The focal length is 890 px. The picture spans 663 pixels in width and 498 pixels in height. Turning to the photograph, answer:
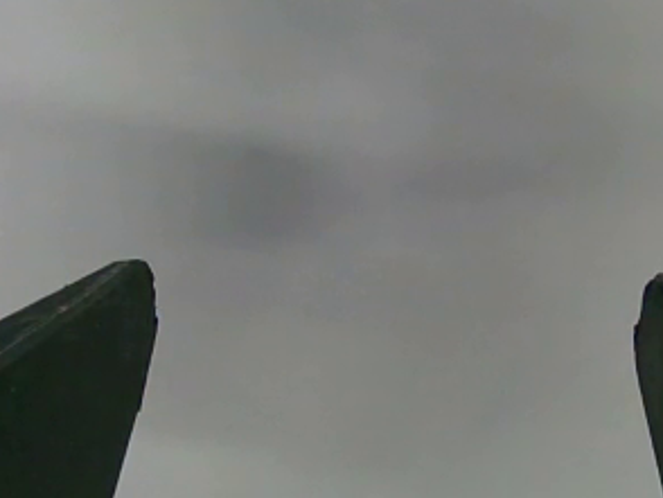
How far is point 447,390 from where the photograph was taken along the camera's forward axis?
0.233 metres

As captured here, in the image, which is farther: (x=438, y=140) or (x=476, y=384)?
(x=476, y=384)

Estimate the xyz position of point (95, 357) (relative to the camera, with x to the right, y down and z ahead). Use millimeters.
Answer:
(-32, 15, 129)

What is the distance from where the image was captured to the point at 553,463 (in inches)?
9.56

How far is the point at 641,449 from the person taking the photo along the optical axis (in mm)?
243

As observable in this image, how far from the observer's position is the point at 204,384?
0.229 m

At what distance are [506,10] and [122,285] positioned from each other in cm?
11.1

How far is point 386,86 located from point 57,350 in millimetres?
112

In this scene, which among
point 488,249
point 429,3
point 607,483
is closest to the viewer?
point 429,3

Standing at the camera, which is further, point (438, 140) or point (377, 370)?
point (377, 370)

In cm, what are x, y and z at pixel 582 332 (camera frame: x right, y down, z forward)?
(6.6, 2.2, 22.9)

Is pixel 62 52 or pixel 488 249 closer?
pixel 62 52

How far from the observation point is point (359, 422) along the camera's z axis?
23.6cm

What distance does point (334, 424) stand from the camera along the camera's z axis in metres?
0.235

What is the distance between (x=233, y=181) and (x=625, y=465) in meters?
0.134

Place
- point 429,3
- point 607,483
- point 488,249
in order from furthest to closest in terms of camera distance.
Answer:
point 607,483
point 488,249
point 429,3

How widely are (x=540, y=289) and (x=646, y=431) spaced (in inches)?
2.16

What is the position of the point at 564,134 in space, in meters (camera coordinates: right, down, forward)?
(0.057, -0.028, 0.210)

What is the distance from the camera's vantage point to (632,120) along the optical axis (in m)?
0.209

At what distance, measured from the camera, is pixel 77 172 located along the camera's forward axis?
209 mm

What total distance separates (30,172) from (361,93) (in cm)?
7.7

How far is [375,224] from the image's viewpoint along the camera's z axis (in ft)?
0.709

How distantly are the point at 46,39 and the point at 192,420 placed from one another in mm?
100
